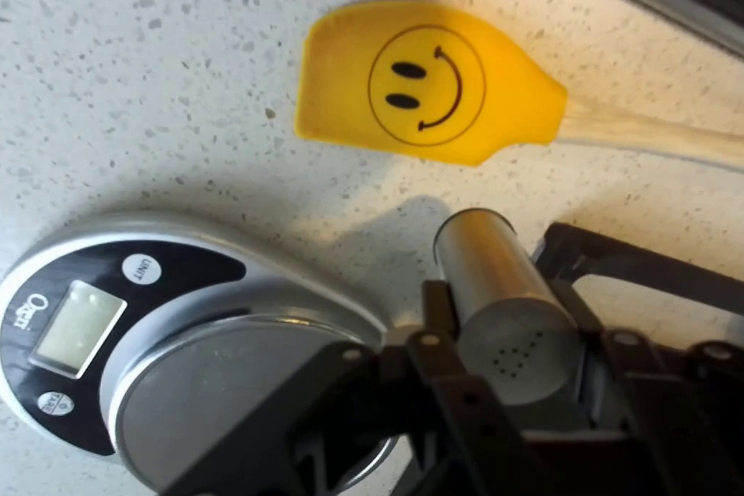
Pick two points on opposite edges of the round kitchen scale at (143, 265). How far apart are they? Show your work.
Real size: about 12.9 cm
Edges: (117, 461), (232, 229)
Size in pixels = sqrt((232 - 117)^2 + (461 - 229)^2) = 259 px
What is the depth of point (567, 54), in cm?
23.5
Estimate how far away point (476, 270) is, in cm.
16.0
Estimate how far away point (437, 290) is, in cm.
15.7
